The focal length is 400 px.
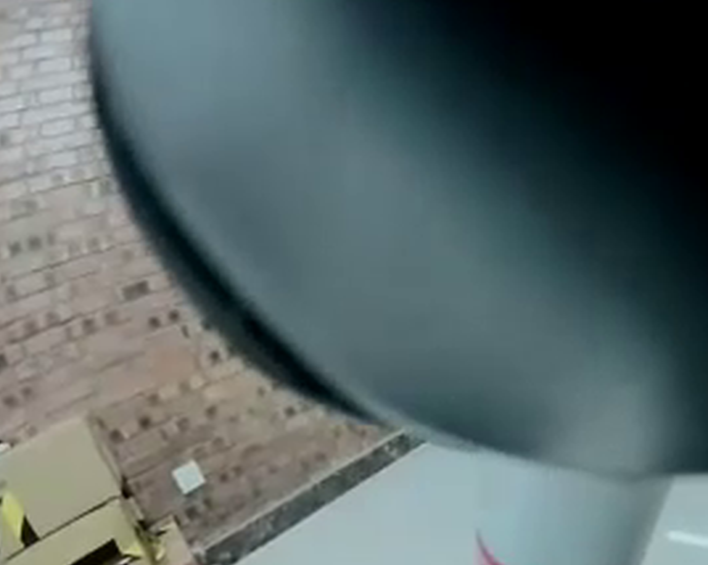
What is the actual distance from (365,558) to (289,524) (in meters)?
0.464

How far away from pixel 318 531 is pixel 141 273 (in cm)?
114.0

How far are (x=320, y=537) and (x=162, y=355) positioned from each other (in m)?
0.879

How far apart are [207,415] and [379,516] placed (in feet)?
2.461

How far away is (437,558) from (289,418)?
2.732ft

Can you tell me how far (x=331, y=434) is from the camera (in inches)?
67.02

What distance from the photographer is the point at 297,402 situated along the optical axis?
5.412ft

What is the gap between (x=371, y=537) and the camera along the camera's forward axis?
4.147 ft

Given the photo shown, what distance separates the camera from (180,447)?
138.9cm

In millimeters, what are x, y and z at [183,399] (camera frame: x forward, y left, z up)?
(1436, 625, -384)

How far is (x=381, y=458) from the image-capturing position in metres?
1.785

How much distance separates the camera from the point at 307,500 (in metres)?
1.561

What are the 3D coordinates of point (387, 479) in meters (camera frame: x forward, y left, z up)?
(1.664, -0.109, -0.872)

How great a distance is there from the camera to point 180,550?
1.028 m

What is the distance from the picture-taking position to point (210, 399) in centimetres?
148.2

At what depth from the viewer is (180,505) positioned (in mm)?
1337

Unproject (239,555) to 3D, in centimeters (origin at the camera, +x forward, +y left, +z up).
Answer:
(136.8, 52.1, -100.4)

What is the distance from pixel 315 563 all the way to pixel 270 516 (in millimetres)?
329
